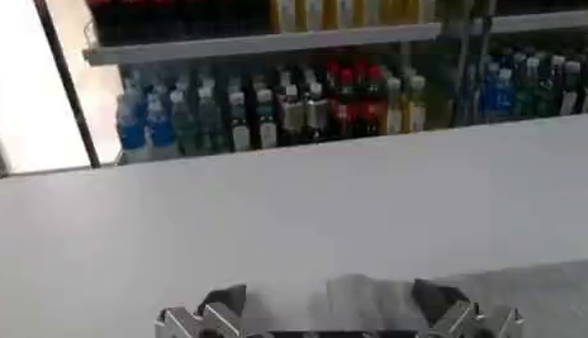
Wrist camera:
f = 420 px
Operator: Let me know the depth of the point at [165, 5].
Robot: 1009 mm
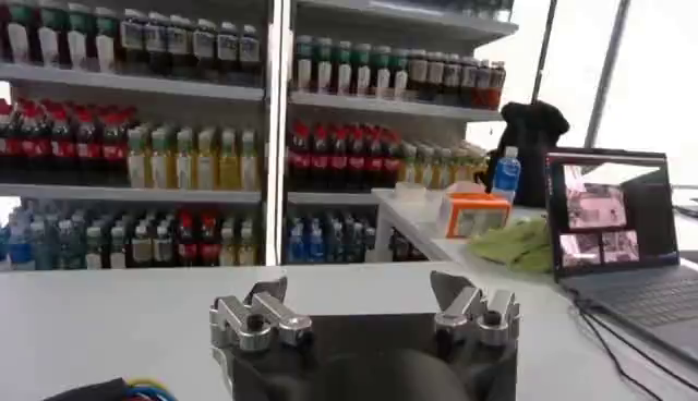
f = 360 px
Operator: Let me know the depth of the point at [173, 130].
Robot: 1277 mm
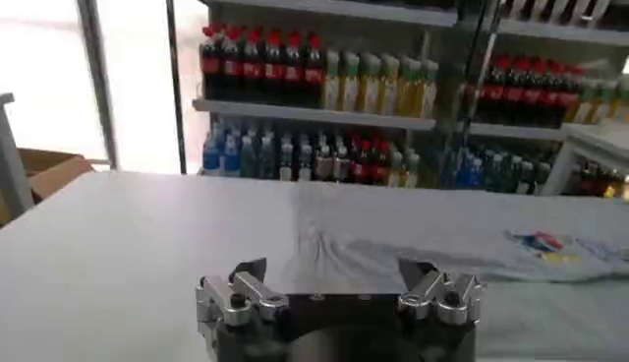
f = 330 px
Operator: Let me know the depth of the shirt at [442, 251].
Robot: 357 mm
